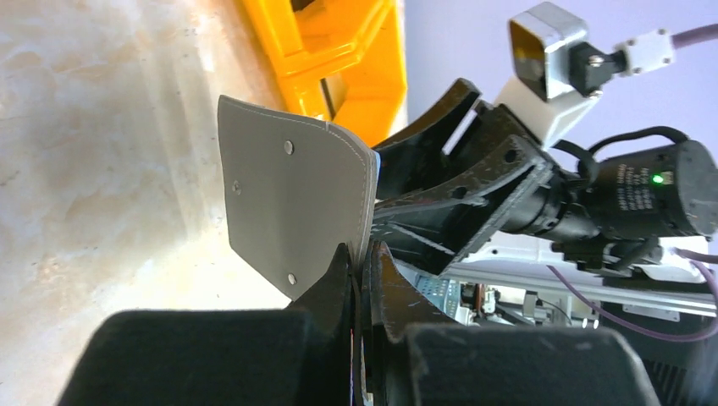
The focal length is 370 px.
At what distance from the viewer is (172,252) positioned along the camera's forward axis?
24.5 cm

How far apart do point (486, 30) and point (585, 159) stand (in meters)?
0.577

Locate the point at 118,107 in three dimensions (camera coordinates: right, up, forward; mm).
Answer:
(-139, 53, 203)

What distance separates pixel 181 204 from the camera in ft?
0.816

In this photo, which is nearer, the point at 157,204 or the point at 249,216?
the point at 249,216

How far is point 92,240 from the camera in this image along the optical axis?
7.68 inches

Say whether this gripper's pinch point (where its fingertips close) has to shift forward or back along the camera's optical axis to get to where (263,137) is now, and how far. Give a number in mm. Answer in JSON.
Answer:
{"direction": "forward", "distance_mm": 34}

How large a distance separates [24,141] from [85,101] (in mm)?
34

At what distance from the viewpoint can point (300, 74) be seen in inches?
11.79

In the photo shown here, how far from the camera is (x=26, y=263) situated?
0.168 m

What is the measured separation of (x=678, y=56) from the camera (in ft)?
2.056

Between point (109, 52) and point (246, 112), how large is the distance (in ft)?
0.279

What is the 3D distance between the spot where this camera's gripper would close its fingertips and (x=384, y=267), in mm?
35

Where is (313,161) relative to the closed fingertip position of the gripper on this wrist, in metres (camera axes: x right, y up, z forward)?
(-0.022, 0.037, 0.006)

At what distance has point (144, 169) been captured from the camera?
0.221 meters

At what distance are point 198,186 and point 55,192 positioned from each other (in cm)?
9.2

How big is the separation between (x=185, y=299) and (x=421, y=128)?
204mm

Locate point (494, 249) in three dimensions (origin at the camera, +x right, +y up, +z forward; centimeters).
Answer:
(18.4, -6.7, 52.2)

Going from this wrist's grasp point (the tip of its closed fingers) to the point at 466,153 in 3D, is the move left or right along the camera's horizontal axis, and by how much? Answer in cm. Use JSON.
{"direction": "right", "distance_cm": 6.7}

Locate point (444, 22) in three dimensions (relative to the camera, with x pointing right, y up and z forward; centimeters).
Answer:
(16.3, 36.8, 74.0)

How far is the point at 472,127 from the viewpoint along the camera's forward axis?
0.804 ft

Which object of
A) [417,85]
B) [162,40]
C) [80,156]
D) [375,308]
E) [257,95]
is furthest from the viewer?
[417,85]

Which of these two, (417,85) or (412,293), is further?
(417,85)

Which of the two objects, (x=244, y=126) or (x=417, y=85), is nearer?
(x=244, y=126)

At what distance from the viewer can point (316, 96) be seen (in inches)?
12.65

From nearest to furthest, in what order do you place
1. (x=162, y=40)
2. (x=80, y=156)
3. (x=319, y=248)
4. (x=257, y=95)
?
(x=319, y=248) → (x=80, y=156) → (x=162, y=40) → (x=257, y=95)

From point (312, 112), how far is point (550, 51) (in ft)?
0.668
